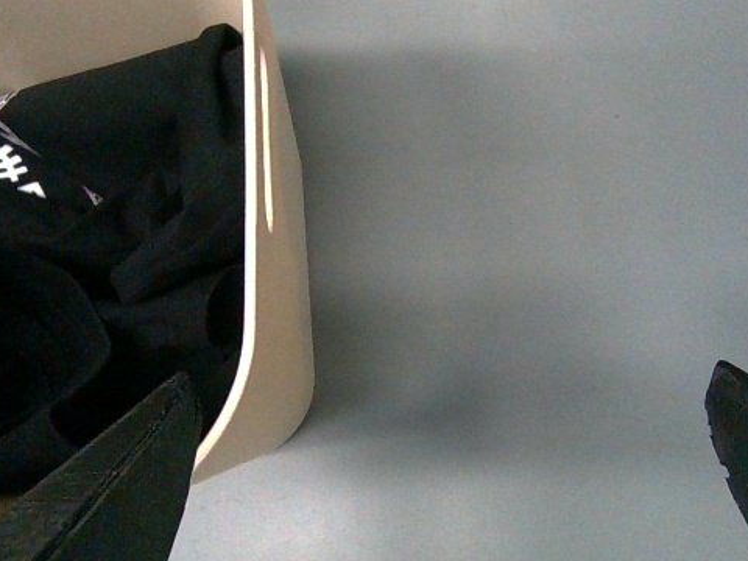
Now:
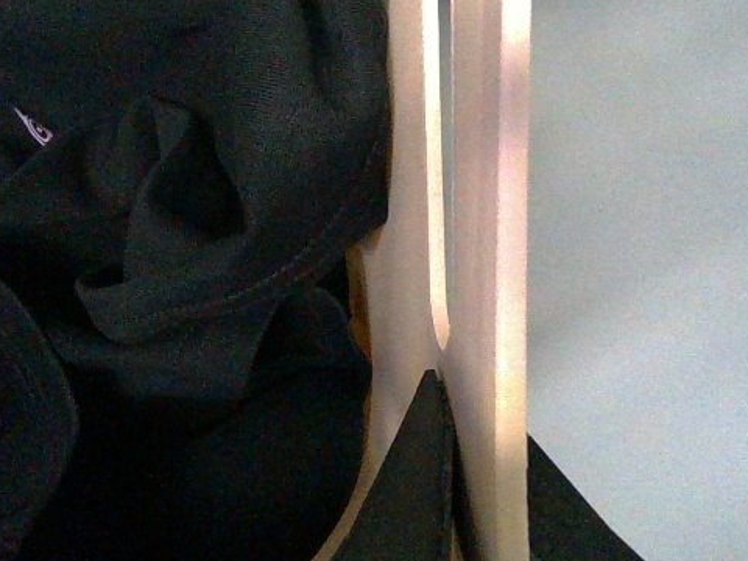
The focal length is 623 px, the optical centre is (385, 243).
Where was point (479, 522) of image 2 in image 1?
on the gripper
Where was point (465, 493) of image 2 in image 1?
on the gripper
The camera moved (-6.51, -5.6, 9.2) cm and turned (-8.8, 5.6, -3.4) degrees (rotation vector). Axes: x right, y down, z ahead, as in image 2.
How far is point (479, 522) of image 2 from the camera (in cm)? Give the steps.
Same point in image 1: it moves with the camera, so can't triangulate
Estimated depth ≈ 7.8 cm
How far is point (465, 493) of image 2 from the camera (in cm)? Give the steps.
Same point in image 1: it moves with the camera, so can't triangulate
Estimated depth ≈ 8.4 cm
